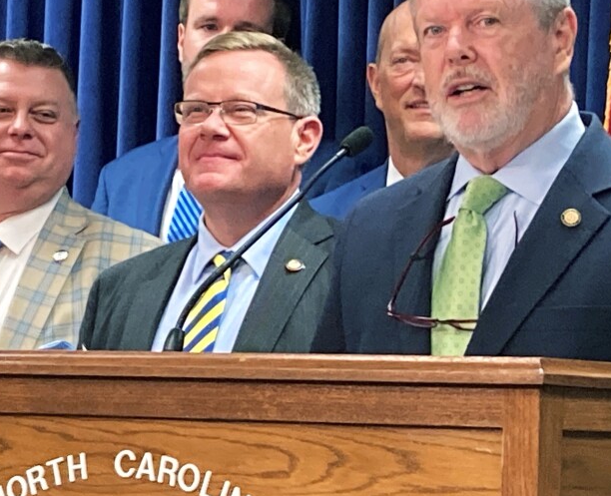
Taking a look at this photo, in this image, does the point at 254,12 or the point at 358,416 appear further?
the point at 254,12

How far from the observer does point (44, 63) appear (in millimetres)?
3645

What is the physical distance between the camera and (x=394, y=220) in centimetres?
253

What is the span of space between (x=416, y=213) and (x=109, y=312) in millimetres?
773

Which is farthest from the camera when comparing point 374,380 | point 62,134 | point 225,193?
point 62,134

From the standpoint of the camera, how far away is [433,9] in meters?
2.60

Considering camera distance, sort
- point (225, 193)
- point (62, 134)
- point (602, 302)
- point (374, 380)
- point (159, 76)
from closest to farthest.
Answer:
point (374, 380)
point (602, 302)
point (225, 193)
point (62, 134)
point (159, 76)

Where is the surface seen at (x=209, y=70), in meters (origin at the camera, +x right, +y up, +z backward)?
(-0.19, 0.36, -3.20)

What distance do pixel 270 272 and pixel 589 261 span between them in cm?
80

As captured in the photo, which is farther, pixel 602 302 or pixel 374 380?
pixel 602 302

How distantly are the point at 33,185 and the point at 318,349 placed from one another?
130 centimetres

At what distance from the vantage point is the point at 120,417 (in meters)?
1.92

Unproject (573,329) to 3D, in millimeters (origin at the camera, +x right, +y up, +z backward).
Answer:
(377, -115, -2228)

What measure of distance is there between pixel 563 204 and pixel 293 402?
2.27 ft

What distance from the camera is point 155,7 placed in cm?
457

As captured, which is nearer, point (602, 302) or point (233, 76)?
point (602, 302)

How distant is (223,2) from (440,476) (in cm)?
215

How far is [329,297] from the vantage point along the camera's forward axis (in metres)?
2.53

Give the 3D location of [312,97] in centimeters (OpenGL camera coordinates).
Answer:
(2, 31, -325)

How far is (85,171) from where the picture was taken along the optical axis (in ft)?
14.8

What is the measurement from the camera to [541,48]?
259 cm

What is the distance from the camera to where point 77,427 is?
6.40 feet

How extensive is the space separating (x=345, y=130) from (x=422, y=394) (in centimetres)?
240
